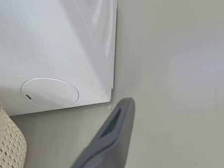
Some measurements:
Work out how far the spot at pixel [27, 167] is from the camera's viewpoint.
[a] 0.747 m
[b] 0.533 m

[b]

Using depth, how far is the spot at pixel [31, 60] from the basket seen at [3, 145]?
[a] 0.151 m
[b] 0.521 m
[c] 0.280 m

[a]

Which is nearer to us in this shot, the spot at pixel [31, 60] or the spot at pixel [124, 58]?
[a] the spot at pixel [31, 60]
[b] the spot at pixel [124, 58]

[a]

